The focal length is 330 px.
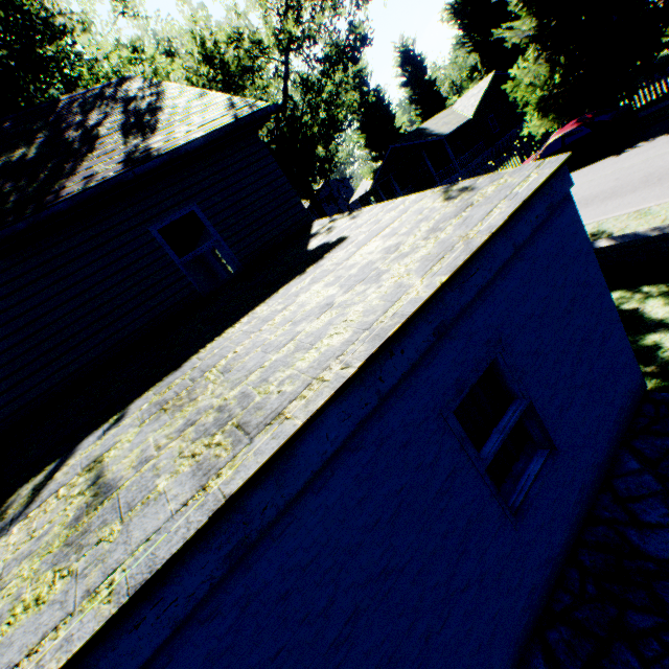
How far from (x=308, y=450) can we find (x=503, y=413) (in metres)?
2.54

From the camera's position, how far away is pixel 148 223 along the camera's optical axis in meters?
6.21

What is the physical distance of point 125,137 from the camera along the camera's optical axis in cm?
693

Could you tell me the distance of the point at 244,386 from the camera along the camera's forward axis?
2.78 metres

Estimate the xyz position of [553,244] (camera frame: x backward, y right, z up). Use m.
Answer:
(-3.69, 2.41, 1.00)

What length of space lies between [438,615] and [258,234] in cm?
678

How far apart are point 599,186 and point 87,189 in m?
15.0

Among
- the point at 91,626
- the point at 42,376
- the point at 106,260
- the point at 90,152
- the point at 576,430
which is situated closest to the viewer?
the point at 91,626

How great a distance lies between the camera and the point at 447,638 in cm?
277

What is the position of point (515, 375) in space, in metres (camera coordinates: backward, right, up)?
(-3.29, 1.78, -0.41)

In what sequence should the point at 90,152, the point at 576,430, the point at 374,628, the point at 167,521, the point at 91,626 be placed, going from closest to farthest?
1. the point at 91,626
2. the point at 167,521
3. the point at 374,628
4. the point at 576,430
5. the point at 90,152

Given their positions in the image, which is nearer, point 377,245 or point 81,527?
point 81,527

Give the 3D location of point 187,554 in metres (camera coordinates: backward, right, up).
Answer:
(-1.80, -0.79, -1.18)

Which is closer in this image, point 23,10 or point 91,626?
point 91,626

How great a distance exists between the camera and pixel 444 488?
280cm

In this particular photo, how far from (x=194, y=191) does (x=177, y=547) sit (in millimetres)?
6573

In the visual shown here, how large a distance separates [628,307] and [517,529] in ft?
17.3

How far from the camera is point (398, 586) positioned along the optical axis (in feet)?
8.35

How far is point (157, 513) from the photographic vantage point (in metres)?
1.98

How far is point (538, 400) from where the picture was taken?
3479 millimetres

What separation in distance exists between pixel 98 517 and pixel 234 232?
19.1 feet

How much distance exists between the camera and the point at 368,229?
4977 millimetres

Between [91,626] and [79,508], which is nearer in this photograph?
[91,626]
